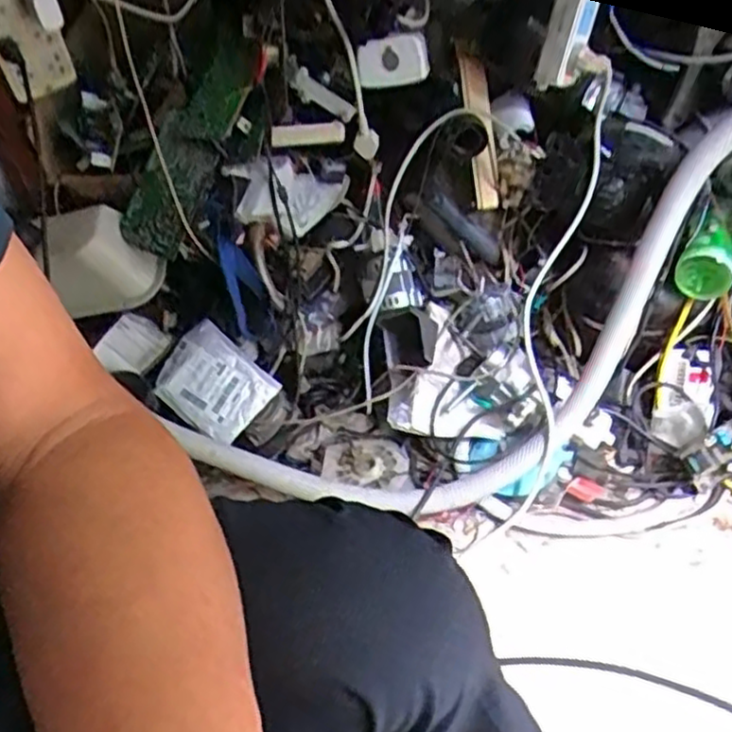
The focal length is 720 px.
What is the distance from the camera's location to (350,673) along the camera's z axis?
11.50 inches

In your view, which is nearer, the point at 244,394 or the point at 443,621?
the point at 443,621

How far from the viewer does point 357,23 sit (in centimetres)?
88.3

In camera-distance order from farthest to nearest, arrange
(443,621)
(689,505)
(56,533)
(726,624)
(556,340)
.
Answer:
(556,340), (689,505), (726,624), (443,621), (56,533)

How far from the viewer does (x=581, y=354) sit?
1057 mm

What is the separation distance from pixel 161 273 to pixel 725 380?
791mm

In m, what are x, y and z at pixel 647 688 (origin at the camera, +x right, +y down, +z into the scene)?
(0.297, 0.341, 0.766)

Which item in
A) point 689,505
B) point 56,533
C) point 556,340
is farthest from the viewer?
point 556,340

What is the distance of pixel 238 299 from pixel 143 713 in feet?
2.606

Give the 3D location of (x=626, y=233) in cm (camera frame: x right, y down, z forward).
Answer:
(36.4, -18.6, 101.3)

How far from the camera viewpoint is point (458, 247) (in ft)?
3.534

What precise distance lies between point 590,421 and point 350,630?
740 millimetres

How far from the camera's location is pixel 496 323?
40.19 inches

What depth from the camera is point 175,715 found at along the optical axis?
223mm

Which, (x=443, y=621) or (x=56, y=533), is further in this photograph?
(x=443, y=621)

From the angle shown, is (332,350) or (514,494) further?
(332,350)

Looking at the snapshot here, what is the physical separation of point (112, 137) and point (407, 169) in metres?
0.411

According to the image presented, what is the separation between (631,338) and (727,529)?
27.2 cm

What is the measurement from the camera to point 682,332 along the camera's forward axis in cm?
99.6

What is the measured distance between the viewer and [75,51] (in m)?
0.988

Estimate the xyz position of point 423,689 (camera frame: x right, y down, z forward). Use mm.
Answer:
(24, 137, 307)

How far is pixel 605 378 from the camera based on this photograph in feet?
3.266

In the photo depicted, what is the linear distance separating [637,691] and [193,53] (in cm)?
92.1
